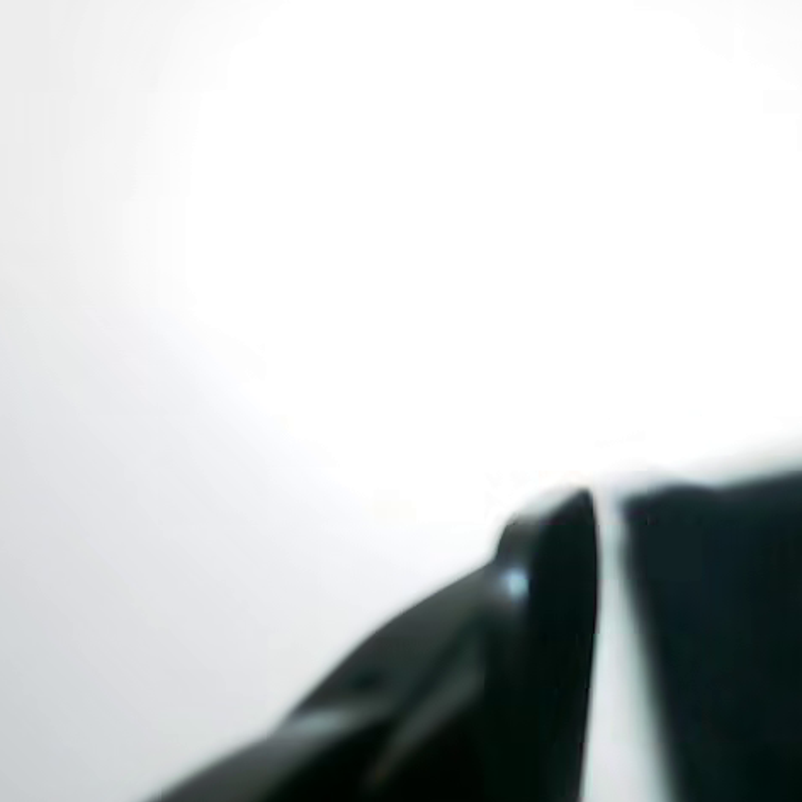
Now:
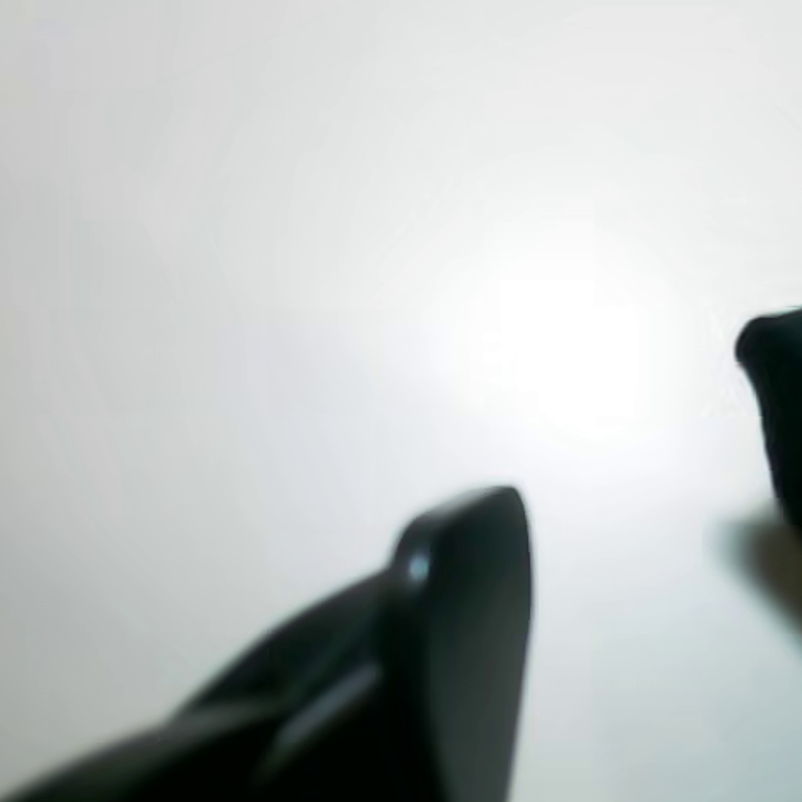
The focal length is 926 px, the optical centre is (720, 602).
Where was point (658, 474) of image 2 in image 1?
[371, 440]
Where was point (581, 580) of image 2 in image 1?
[222, 611]
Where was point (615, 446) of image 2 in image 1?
[304, 387]
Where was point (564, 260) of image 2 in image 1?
[250, 70]
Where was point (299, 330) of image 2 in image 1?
out of view
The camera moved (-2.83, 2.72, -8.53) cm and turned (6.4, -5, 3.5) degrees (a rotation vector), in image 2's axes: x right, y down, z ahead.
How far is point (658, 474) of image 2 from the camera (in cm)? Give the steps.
In image 1: (371, 440)
Lens distortion: small
With the camera's turn undone = (371, 440) rotated by (-6.4, 5, -3.5) degrees = (458, 566)
Shift in x = 458 - 658 = -200 px
Pixels from centre = 458 - 720 = -262 px
Depth = (focal length * move right - pixels from centre * move ahead) / shift = (926 * (-2.83) - (-262) * (-8.53)) / (-200) = (-2620.58 - 2234.86) / (-200) = -4855.44 / (-200) = 24.3 cm
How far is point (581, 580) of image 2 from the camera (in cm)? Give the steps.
In image 1: (222, 611)
Lens distortion: small
With the camera's turn undone = (222, 611) rotated by (-6.4, 5, -3.5) degrees = (322, 740)
Shift in x = 322 - 581 = -259 px
Pixels from centre = 322 - 720 = -398 px
Depth = (focal length * move right - pixels from centre * move ahead) / shift = (926 * (-2.83) - (-398) * (-8.53)) / (-259) = (-2620.58 - 3394.94) / (-259) = -6015.52 / (-259) = 23.2 cm
